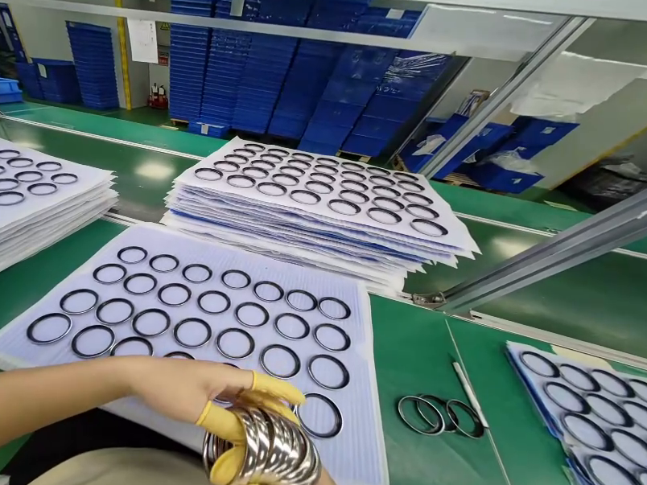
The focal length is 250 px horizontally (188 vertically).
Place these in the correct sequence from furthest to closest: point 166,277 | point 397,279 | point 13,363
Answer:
point 397,279 > point 166,277 > point 13,363

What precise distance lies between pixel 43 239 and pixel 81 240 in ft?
0.308

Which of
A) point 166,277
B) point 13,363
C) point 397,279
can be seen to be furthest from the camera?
point 397,279

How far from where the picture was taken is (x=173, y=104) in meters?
2.946

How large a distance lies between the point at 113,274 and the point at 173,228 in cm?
18.1

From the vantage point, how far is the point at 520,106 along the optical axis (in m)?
0.952

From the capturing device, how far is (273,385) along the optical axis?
0.207 meters

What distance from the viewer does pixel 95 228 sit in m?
0.494

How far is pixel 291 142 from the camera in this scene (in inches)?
153.82

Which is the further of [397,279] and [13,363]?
[397,279]

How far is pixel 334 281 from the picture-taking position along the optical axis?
0.555 m

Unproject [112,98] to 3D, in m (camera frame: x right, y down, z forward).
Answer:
(-3.204, -3.162, 3.214)

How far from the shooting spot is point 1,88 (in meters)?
0.821

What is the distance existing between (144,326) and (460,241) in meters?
0.526

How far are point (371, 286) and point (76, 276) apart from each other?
1.898 ft

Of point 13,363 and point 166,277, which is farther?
point 166,277

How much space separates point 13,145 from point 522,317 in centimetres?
144.0

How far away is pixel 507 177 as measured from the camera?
447.3 centimetres

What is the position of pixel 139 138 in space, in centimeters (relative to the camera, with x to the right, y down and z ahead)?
(-89.9, -73.5, 108.8)

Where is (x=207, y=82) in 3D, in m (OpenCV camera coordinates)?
(-1.500, -2.923, 3.227)

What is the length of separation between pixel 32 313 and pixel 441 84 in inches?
194.87

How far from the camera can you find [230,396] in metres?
0.207
